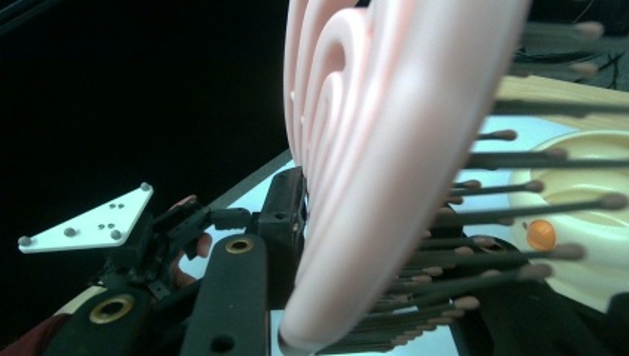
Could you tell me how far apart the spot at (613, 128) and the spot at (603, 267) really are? Approx. 239 mm.
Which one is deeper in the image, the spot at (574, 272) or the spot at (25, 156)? The spot at (25, 156).
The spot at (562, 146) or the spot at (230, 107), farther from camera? The spot at (230, 107).
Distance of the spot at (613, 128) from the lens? Approx. 340 mm.
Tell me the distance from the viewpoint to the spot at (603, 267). Approx. 186 mm.
